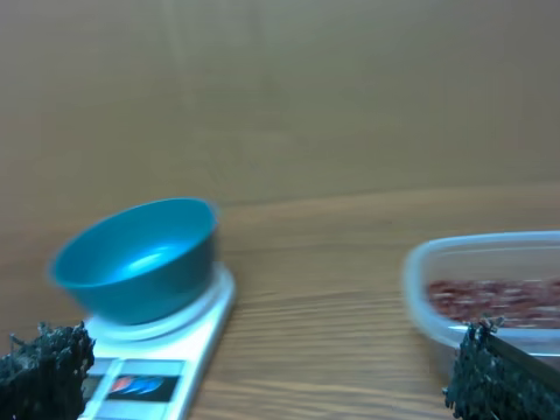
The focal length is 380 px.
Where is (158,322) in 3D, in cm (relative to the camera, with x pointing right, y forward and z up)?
(-11.4, 35.2, -10.5)

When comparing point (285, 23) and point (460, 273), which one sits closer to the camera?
point (460, 273)

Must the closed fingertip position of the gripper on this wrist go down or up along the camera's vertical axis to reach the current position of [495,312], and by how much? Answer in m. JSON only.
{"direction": "down", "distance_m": 0.041}

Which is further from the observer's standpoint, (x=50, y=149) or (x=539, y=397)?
(x=50, y=149)

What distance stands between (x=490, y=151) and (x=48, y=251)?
28.89 inches

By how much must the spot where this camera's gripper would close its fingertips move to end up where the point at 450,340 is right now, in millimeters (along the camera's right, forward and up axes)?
(109, 144, -48)

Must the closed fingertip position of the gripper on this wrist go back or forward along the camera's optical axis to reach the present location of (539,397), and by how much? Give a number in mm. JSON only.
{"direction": "back", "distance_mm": 27}

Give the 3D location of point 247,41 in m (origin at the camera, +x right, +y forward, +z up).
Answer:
(-0.048, 0.559, 0.250)

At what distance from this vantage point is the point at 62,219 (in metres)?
0.78

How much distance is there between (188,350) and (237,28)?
1.476 ft

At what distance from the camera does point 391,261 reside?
1.429 ft

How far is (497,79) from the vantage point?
50.5cm

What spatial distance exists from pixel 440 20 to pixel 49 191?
0.76 metres

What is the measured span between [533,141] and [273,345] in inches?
17.99

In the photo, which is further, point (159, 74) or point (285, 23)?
point (159, 74)

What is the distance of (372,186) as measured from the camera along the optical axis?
1.995 feet

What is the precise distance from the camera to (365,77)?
543 mm

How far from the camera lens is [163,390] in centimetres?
30.6

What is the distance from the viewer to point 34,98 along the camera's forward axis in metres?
0.68

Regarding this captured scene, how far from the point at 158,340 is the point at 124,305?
5.3 cm

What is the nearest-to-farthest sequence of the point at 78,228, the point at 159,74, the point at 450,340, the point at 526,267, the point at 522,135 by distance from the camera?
the point at 450,340, the point at 526,267, the point at 522,135, the point at 159,74, the point at 78,228

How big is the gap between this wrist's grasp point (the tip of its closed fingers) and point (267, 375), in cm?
25.3

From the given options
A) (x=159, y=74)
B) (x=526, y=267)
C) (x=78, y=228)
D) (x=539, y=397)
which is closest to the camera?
(x=539, y=397)

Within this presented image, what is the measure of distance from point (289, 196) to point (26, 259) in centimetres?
46.3

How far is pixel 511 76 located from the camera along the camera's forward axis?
0.50 m

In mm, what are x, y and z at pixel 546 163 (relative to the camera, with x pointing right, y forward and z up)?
(377, 534, 65)

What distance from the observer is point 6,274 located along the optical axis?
0.60 m
